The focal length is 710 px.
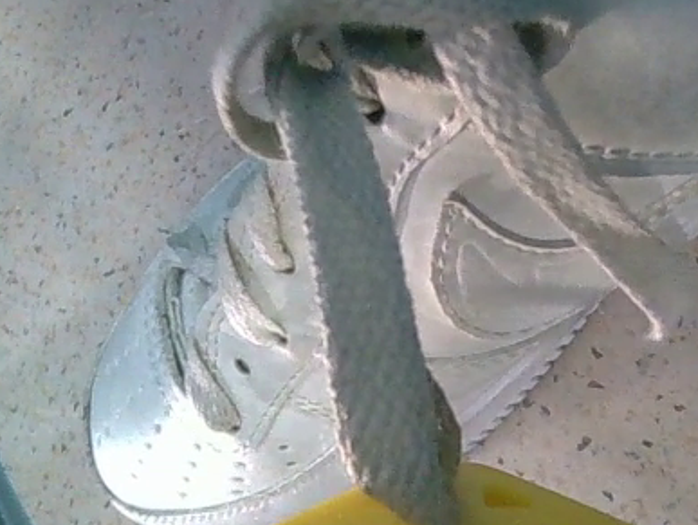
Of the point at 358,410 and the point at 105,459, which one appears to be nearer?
the point at 358,410

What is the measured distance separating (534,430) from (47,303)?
22.0cm

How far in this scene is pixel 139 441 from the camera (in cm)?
17.1

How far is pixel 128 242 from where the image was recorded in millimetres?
281

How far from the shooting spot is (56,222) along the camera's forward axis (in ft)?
1.02

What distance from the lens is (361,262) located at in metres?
0.07

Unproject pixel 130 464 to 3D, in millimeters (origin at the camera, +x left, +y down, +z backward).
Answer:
(52, 48, -179)

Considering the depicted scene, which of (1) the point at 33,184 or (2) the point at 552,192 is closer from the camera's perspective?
(2) the point at 552,192

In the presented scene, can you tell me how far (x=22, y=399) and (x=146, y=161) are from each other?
119 mm

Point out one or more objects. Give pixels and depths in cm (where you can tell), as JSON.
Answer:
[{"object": "knot", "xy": [311, 33], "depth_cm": 7.3}, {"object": "flat white lace", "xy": [358, 285]}]

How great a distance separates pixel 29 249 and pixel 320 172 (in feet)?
0.93

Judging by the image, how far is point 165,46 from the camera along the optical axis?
0.910 ft

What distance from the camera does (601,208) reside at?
0.08 metres

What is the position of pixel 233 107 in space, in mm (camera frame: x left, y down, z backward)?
(13, -17, -80)

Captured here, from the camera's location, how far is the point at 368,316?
0.245 ft

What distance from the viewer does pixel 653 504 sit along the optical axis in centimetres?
15.4

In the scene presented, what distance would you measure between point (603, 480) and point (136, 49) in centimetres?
23.5

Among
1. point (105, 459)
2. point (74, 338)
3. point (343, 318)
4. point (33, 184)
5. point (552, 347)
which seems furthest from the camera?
point (33, 184)
